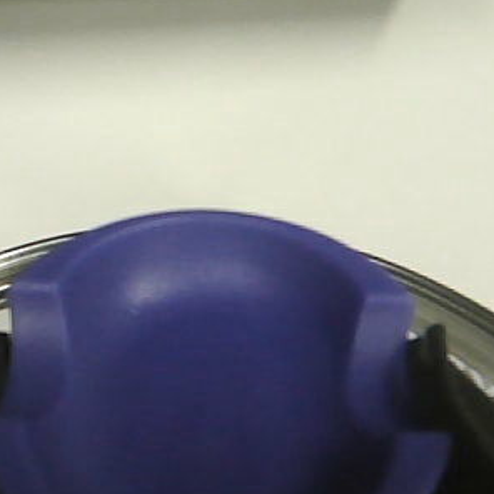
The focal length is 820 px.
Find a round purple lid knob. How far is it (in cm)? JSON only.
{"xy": [201, 429], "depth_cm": 10.9}
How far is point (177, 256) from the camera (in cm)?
12.6
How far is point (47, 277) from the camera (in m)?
0.113
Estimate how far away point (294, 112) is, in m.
0.476
